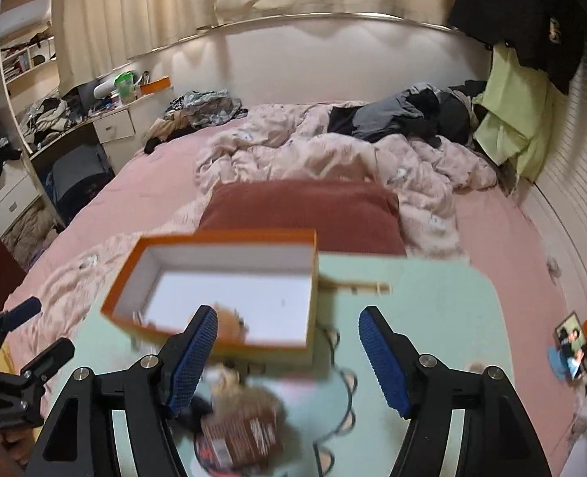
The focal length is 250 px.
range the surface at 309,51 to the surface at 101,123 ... 125.6 cm.
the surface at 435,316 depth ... 23.6 cm.
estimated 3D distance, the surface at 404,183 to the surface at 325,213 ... 28.0 cm.
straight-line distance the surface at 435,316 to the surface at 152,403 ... 27.2 cm.
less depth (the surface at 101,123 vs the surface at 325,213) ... The surface at 325,213.
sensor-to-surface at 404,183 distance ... 53.8 cm.
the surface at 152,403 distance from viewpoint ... 5.2 cm.
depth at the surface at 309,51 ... 101.5 cm.
